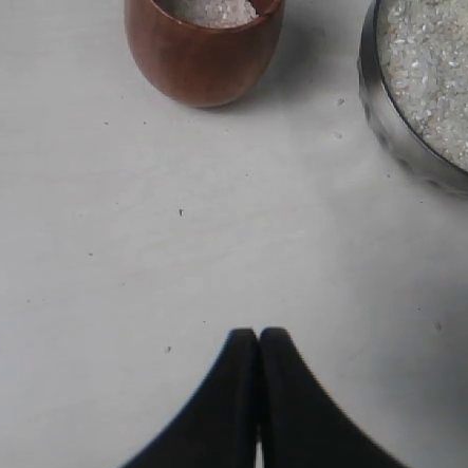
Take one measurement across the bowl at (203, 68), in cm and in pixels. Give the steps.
Real span ≈ 6.7 cm
Opposite edges: (132, 53), (273, 53)
Span in pixels = 273 - 132 = 141 px
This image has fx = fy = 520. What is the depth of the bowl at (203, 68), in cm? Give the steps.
Depth = focal length * real span / span in pixels = 520 * 6.7 / 141 = 24.7 cm
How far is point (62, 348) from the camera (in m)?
0.250
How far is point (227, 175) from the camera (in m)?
0.286
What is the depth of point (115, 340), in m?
0.255
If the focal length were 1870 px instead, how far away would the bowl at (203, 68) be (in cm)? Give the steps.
Depth = focal length * real span / span in pixels = 1870 * 6.7 / 141 = 88.9 cm
